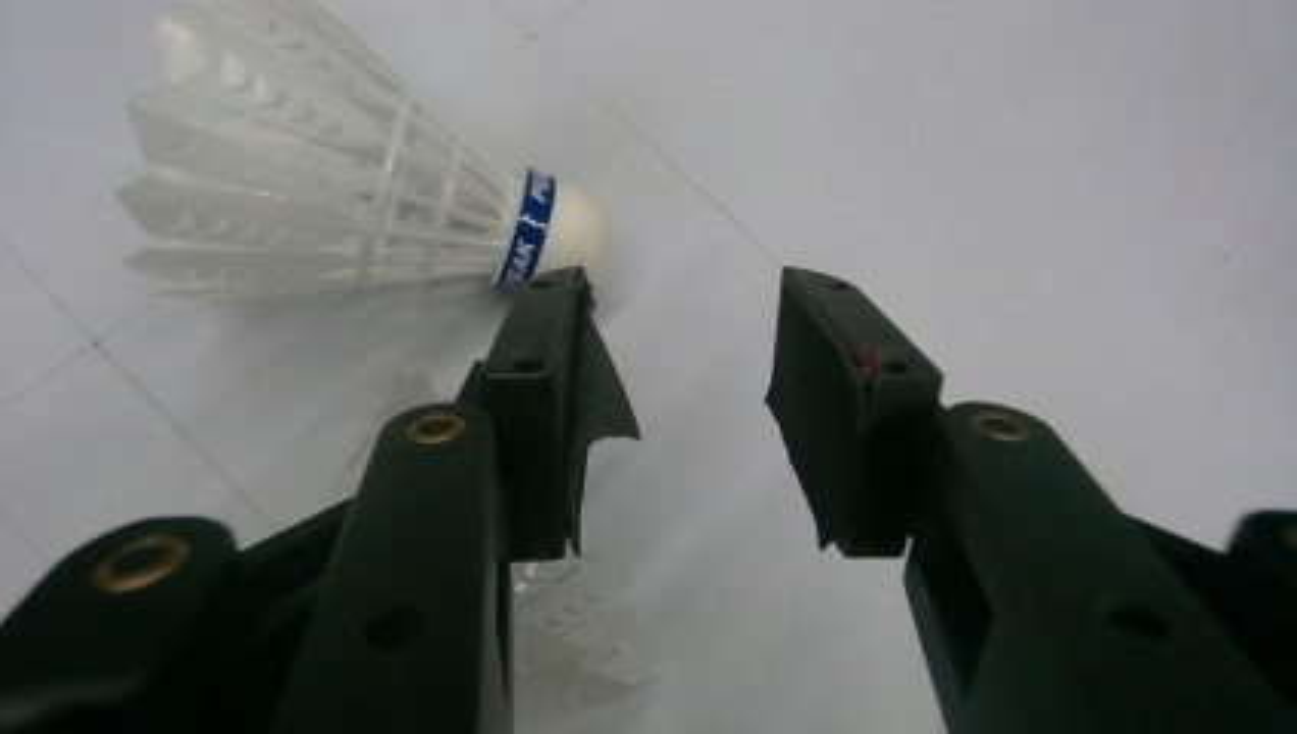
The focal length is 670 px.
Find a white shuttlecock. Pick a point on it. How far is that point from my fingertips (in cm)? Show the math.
Where the fingertips would meet: at (678, 338), depth ≈ 10.8 cm
White shuttlecock: at (316, 188), depth ≈ 10.7 cm
Ahead = object depth - fingertip depth = 10.7 - 10.8 = -0.1 cm
Right of the fingertips ≈ -5.8 cm
Down from the fingertips ≈ -2.4 cm
Straight-line distance = √(ahead² + right² + down²) = √((-0.1)² + (-5.8)² + (-2.4)²) = 6.3 cm
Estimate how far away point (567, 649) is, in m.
0.132
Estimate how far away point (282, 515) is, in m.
0.130
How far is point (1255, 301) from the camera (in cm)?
18.4
